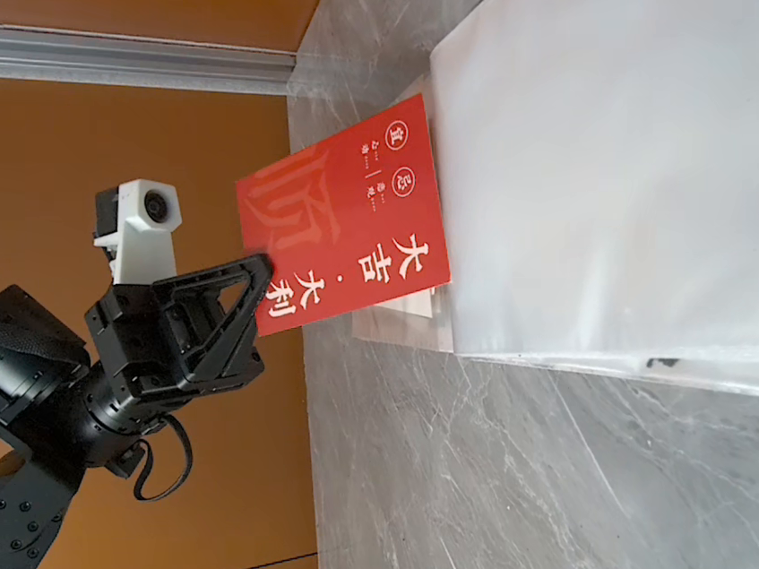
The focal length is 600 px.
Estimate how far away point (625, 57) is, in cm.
18.9
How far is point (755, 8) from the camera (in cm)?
14.9
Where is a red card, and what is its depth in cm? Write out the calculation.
Location: (339, 210)
Edge pixels: (320, 142), (366, 306)
Size in the image = sqrt((366 - 320)^2 + (306 - 142)^2) = 170 px
Real size ≈ 9.2 cm
Distance = focal length * real size / size in the image = 600 * 9.2 / 170 = 32.5 cm
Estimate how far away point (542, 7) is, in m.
0.223
